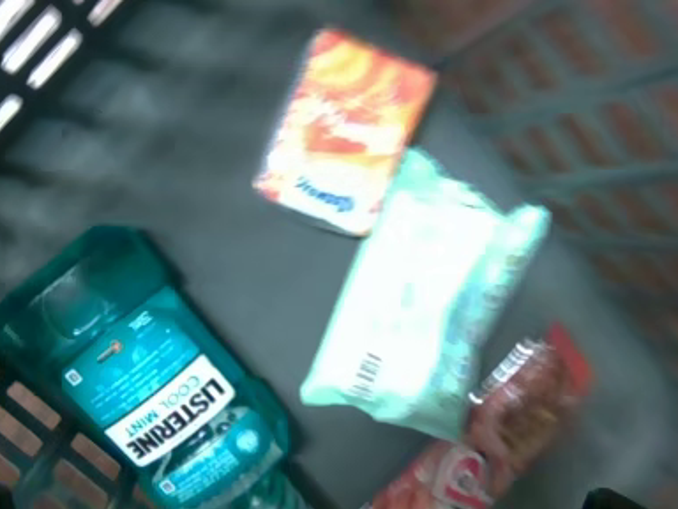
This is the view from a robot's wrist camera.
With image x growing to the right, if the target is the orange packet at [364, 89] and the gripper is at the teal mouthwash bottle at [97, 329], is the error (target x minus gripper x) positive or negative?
Positive
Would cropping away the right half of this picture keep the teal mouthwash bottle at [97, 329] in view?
Yes
